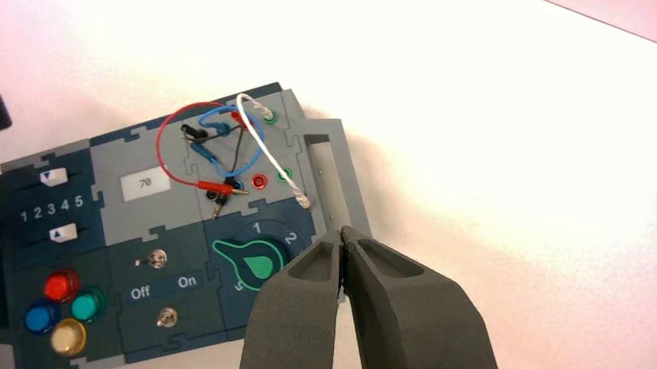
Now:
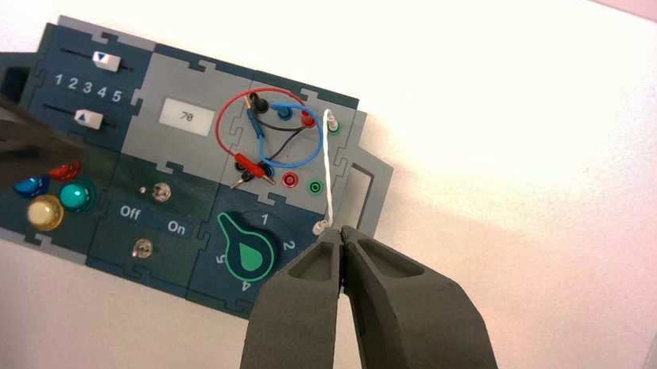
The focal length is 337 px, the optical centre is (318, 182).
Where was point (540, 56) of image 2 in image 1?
[656, 124]
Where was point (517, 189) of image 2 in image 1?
[618, 267]
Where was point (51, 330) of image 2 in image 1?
hidden
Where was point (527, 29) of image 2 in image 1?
[642, 94]
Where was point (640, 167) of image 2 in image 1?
out of view
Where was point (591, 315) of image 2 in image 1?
out of view
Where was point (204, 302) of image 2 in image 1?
hidden
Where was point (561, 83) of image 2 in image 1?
out of view
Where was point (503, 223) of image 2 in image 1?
[598, 302]
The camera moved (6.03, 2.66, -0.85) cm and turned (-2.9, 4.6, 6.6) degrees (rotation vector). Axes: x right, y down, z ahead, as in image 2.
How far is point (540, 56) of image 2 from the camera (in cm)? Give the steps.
Match in image 1: (656, 124)
Lens distortion: small
Corrected for the turn = (656, 124) rotated by (2.9, -4.6, -6.6) degrees = (600, 76)
Parallax in x = 600 - 540 = 60 px
Pixels from centre = 600 - 318 = 282 px
Depth = (focal length × move right - pixels from centre × move ahead) / parallax = (337 × 6.03 - 282 × (-0.85)) / 60 = (2032.11 - (-239.7)) / 60 = 2271.81 / 60 = 37.9 cm
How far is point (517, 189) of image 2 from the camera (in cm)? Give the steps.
Match in image 1: (618, 267)
Lens distortion: small
Corrected for the turn = (618, 267) rotated by (2.9, -4.6, -6.6) degrees = (577, 213)
Parallax in x = 577 - 517 = 60 px
Pixels from centre = 577 - 318 = 259 px
Depth = (focal length × move right - pixels from centre × move ahead) / parallax = (337 × 6.03 - 259 × (-0.85)) / 60 = (2032.11 - (-220.15)) / 60 = 2252.26 / 60 = 37.5 cm
